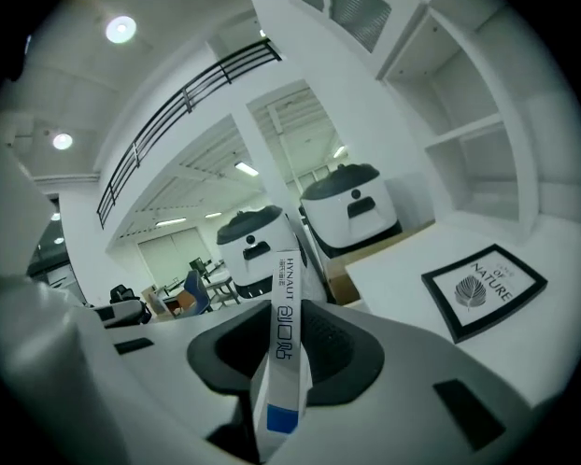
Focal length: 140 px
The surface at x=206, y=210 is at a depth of four hundred eighty-three centimetres.
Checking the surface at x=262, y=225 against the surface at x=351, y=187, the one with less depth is the surface at x=351, y=187.
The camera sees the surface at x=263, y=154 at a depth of one hundred thirty-seven centimetres.
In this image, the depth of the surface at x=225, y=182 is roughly three hundred forty centimetres.
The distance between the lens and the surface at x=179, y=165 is one hundred ninety-six centimetres.
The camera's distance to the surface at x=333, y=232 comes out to seventy-five centimetres.
